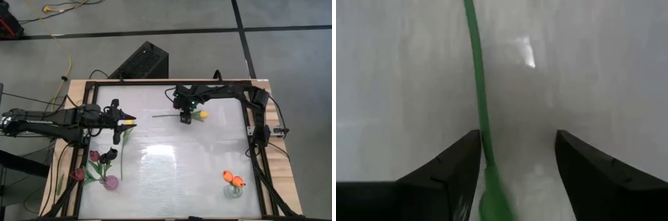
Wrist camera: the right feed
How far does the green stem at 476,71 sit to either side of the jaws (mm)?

Something like 20 mm to the left.

